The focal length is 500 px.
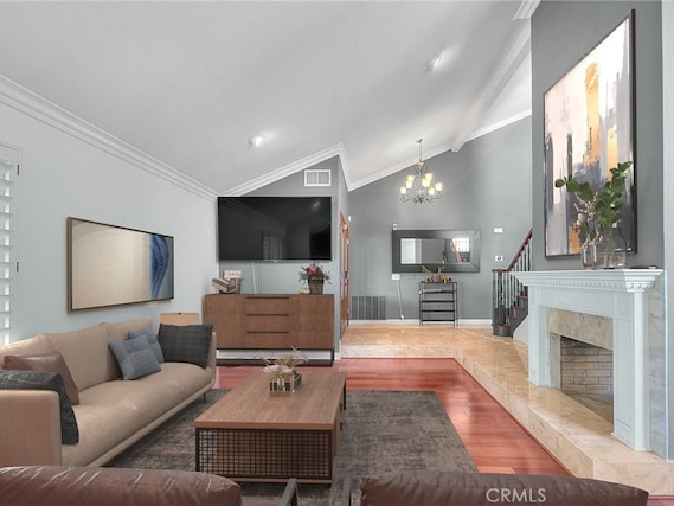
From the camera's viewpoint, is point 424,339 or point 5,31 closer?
point 5,31

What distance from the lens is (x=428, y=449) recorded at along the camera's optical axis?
11.8 ft

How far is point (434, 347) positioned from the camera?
24.6 ft

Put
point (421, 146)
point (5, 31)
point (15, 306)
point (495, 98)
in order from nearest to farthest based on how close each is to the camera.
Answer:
1. point (5, 31)
2. point (15, 306)
3. point (495, 98)
4. point (421, 146)

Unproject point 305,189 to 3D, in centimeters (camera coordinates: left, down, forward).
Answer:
(48, -96, 746)

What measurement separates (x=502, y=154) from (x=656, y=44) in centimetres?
757

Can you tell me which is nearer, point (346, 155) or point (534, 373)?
point (534, 373)

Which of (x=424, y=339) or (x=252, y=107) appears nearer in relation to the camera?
(x=252, y=107)

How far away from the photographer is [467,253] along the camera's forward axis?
33.7ft

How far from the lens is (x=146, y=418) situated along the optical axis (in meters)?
3.42

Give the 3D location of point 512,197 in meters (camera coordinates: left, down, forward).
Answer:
(-3.63, -1.15, 10.24)

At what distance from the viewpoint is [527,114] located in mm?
10062

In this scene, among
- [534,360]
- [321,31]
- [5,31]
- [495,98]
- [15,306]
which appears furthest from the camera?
[495,98]

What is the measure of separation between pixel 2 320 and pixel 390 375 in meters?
4.35

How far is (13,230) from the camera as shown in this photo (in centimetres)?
327

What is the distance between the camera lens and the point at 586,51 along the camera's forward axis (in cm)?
385

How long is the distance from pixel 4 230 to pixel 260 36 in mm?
2202

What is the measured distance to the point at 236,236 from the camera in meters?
7.47

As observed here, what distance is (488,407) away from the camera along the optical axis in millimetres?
4780

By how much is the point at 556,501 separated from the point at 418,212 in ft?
31.0

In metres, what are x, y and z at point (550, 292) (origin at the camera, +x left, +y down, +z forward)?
(-1.91, 0.35, 4.42)

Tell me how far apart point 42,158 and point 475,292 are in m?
8.46

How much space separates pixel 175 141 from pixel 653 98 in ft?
13.3
